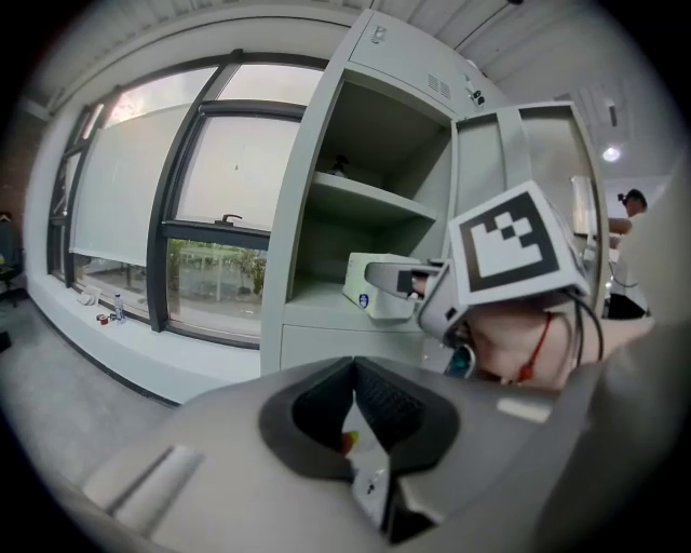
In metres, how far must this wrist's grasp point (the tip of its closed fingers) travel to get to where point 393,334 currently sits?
0.16

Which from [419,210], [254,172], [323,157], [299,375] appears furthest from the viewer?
[254,172]

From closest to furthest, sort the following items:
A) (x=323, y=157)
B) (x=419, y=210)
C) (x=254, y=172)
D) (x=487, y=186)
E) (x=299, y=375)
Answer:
(x=299, y=375) → (x=487, y=186) → (x=419, y=210) → (x=323, y=157) → (x=254, y=172)

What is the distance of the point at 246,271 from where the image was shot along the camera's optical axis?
86.0 centimetres

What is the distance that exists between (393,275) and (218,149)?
120.4 centimetres

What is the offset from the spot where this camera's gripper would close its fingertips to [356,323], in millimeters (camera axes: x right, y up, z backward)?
(5, -14, -122)

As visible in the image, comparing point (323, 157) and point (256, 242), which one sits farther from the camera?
point (256, 242)

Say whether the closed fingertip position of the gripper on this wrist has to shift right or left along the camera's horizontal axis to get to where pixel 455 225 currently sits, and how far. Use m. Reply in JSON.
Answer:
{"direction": "right", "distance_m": 0.068}

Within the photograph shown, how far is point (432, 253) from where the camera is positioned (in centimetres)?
30.9

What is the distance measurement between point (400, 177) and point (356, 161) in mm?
158

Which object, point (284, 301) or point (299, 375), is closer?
point (299, 375)

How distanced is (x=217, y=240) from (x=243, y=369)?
0.69 meters

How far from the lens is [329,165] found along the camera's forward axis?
19.61 inches

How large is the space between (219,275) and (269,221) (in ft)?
1.49

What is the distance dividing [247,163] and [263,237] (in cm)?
44.7

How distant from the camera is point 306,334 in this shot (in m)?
0.21

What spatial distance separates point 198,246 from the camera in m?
0.77

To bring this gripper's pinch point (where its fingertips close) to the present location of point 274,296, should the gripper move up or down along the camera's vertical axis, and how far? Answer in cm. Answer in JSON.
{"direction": "up", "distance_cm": 2.8}

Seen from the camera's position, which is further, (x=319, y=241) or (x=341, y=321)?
(x=319, y=241)

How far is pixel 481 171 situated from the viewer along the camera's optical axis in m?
0.21

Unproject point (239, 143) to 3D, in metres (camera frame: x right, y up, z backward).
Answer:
(-0.628, 0.776, -0.679)

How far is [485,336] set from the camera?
0.298 feet

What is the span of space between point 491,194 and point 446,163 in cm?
14.2

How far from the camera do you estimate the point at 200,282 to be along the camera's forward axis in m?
0.81

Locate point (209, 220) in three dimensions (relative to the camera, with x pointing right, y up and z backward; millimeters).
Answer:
(-764, 312, -720)

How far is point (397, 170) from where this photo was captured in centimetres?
49.3

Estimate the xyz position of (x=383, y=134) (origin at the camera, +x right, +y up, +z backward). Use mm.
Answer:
(92, 365, -333)
